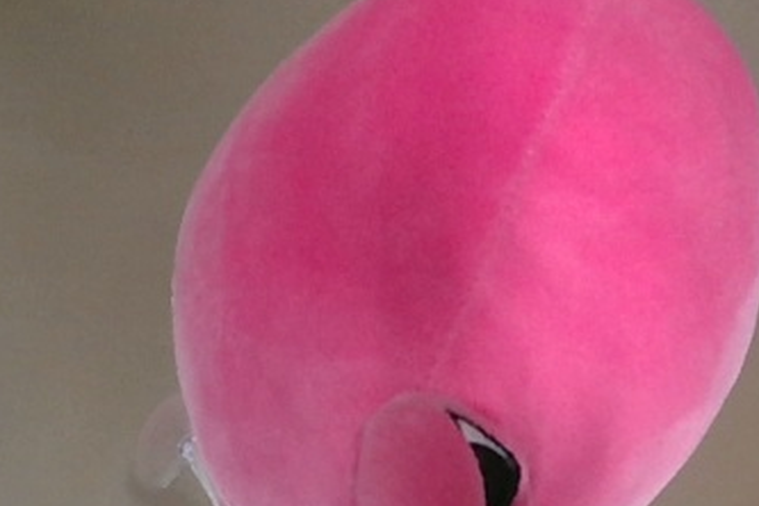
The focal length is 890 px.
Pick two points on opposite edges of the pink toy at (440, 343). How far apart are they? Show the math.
Real size ≈ 12.0 cm
Endpoints: (200, 181), (657, 490)
Apparent size = √((657 − 200)² + (490 − 181)²) = 552 px
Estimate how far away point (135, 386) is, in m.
0.809
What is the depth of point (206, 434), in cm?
17.5
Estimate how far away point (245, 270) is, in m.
0.176
